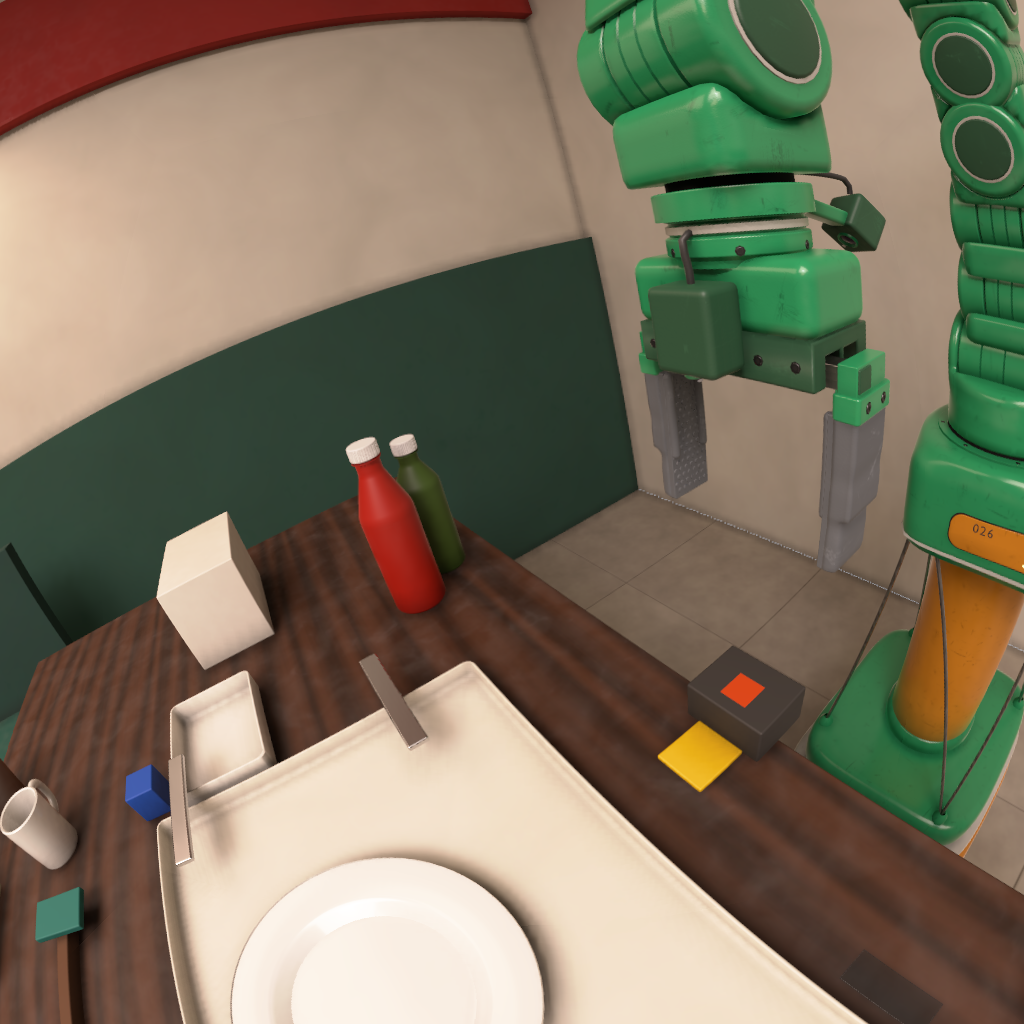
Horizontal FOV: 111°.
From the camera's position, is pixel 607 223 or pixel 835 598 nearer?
pixel 835 598

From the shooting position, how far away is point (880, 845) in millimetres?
251

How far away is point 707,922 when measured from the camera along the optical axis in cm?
25.1

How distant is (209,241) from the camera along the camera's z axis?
3.999ft

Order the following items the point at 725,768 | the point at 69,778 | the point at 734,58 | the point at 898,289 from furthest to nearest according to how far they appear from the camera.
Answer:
1. the point at 898,289
2. the point at 69,778
3. the point at 725,768
4. the point at 734,58

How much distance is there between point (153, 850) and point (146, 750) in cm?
16.8

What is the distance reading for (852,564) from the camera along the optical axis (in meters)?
1.464

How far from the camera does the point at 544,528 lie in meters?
2.117

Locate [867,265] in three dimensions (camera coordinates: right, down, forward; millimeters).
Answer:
(898, -623, 1017)

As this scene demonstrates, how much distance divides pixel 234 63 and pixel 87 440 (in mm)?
1229

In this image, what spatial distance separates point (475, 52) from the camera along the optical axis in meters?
1.385

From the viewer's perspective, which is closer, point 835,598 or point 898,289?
point 898,289

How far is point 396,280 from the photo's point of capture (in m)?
1.559

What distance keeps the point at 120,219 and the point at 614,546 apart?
6.673ft

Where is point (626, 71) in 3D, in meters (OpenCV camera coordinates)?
(0.044, -0.169, 0.149)

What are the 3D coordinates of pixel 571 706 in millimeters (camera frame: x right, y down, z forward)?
(54, 178, 458)

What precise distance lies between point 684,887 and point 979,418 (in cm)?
53.6

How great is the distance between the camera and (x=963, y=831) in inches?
20.03

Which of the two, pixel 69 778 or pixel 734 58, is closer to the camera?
pixel 734 58

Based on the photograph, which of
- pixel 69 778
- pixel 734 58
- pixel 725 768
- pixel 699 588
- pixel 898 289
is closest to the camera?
pixel 734 58

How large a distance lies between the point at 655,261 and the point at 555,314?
175.5 cm

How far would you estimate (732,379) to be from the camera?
5.259 feet

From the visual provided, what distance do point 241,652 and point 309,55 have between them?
1732 millimetres
